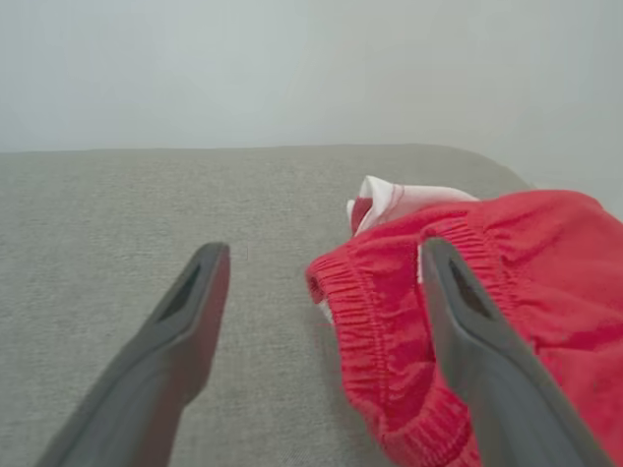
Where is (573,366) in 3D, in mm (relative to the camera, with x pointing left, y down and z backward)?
(-90, 46, -160)

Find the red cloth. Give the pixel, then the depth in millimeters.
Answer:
(596, 364), 157 millimeters

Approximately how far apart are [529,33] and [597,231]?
0.459m

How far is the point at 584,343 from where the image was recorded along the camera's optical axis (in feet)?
0.556

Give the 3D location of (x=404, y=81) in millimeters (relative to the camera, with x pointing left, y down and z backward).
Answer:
(-113, -183, -578)

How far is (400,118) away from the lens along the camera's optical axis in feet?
1.975

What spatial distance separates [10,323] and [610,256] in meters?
0.262

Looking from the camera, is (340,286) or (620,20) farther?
(620,20)

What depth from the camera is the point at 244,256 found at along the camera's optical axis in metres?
0.276

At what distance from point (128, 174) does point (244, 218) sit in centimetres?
10.0

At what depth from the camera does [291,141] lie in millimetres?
593

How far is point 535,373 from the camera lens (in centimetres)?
7.3

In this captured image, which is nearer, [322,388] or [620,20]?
[322,388]

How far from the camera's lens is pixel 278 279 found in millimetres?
261

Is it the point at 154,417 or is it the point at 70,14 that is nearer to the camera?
the point at 154,417

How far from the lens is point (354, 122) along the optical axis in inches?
23.42

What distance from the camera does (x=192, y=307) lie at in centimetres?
8.9

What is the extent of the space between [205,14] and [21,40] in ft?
0.592
